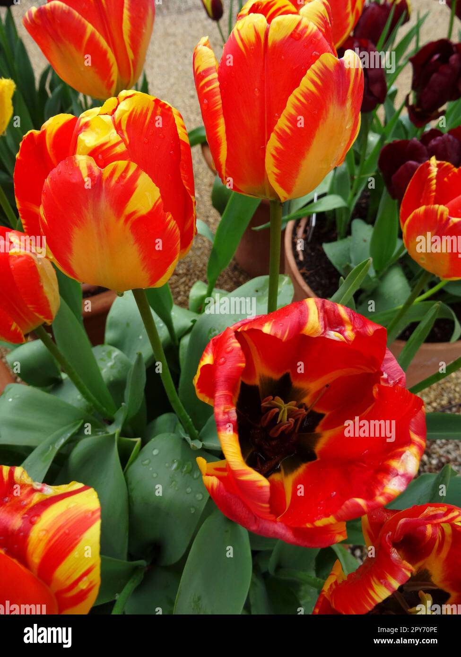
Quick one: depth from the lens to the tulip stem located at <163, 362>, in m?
roughly 0.345 m
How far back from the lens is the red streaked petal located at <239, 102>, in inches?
roughly 11.4 in
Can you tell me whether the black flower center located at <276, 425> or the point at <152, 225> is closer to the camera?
the point at <152, 225>
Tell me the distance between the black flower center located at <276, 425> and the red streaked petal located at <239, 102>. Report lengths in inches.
roughly 5.0 in
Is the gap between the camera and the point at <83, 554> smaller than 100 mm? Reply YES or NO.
NO
